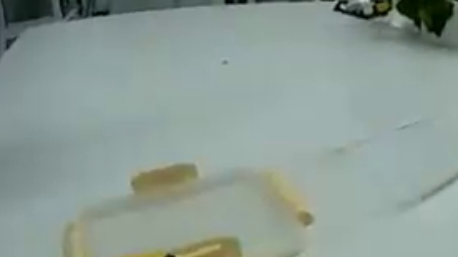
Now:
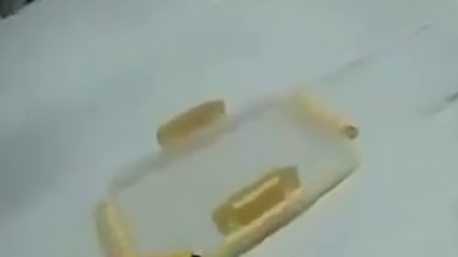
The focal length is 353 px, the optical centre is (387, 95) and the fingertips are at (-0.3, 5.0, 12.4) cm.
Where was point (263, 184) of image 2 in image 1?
[202, 248]
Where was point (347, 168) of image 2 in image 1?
[292, 251]
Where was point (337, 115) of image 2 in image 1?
[298, 200]
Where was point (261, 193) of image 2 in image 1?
[198, 255]
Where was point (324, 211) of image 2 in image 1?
out of view
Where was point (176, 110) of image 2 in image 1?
[152, 164]
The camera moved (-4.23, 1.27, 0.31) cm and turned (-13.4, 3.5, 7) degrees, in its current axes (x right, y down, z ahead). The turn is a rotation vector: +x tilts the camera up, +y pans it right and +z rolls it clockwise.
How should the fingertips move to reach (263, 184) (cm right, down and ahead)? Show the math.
Match in image 1: (202, 248)
Lens distortion: too large to triangulate
Depth by eye ≈ 18.5 cm
Right of the camera ≈ -7.0 cm
Down from the camera ≈ 5.0 cm
From the fingertips = (right, down, depth) − fingertips = (-7.0, 5.0, 18.5) − (-0.3, 5.0, 12.4) = (-6.7, 0.0, 6.1) cm
Between the fingers? no
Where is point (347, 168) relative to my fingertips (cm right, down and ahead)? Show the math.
Match in image 1: (292, 251)
Lens distortion: too large to triangulate
Depth by eye ≈ 24.6 cm
Right of the camera ≈ -2.9 cm
Down from the camera ≈ 5.2 cm
From the fingertips = (right, down, depth) − fingertips = (-2.9, 5.2, 24.6) − (-0.3, 5.0, 12.4) = (-2.6, 0.2, 12.2) cm
Between the fingers? no
